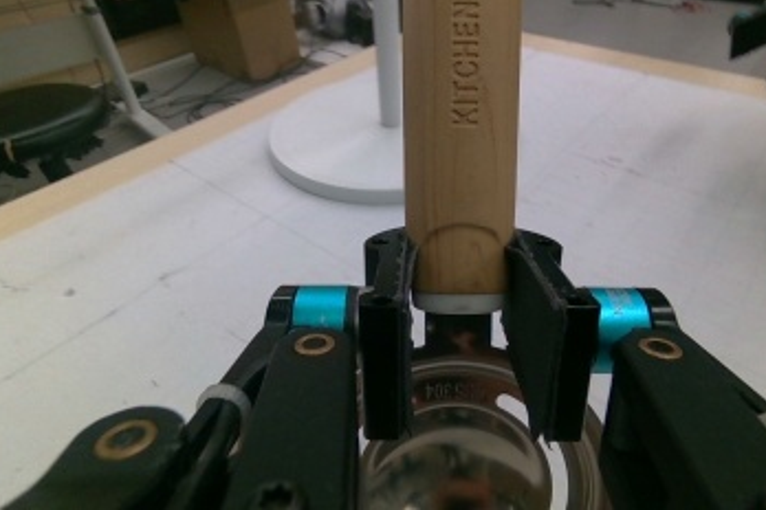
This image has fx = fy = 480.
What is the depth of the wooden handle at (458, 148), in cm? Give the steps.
True span ≈ 2.2 cm
Edge pixels: (406, 148), (516, 148)
Span in the image = 516 - 406 = 110 px
Depth = focal length * true span / span in the image = 480 * 2.2 / 110 = 9.6 cm
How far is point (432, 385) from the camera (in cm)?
9.3
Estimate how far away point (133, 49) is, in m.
2.325
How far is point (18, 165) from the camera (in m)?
0.949
